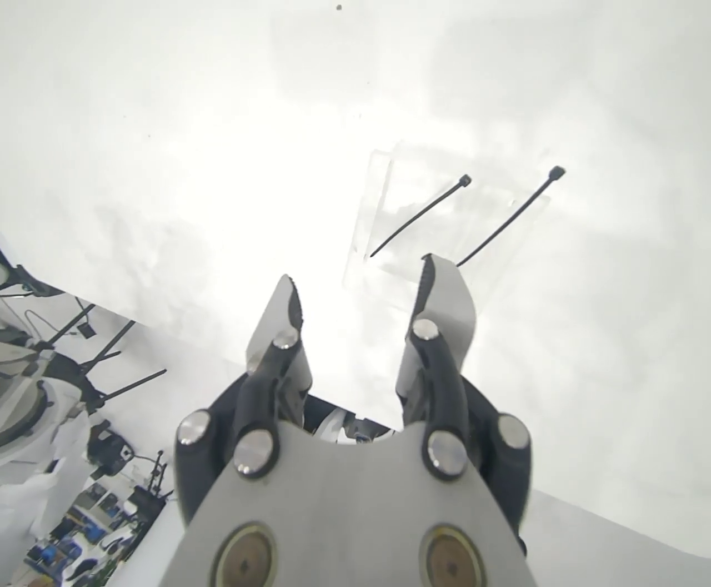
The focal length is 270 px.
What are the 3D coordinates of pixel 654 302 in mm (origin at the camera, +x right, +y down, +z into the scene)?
(186, 14, 159)

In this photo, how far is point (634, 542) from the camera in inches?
49.86

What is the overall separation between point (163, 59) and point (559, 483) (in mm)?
516

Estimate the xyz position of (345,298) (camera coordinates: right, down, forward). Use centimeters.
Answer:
(-1.3, 1.7, 23.5)

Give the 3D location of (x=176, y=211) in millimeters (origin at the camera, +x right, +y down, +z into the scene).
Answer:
(-189, -71, 254)

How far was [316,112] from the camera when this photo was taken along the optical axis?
168 millimetres

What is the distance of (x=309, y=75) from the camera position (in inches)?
6.27

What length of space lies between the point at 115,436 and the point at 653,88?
5415 mm

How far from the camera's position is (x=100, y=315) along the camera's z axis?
1.978 m

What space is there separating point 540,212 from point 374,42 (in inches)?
5.53

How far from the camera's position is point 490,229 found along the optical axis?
0.169 m

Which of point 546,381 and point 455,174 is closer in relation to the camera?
point 455,174

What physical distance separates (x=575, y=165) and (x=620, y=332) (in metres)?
0.121

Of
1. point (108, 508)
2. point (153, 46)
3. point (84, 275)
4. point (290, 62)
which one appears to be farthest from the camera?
point (108, 508)

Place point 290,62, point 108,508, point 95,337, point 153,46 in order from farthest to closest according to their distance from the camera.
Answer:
point 108,508 → point 95,337 → point 153,46 → point 290,62

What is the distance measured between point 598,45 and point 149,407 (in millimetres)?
3712

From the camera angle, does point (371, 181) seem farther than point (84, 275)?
No

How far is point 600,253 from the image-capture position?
6.15 inches

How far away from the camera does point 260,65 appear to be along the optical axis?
166 mm

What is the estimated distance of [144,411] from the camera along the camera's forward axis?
2.722 metres

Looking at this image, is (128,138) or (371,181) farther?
(128,138)

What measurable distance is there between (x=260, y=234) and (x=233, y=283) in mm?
78

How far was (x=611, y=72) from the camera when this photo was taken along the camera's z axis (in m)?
0.119
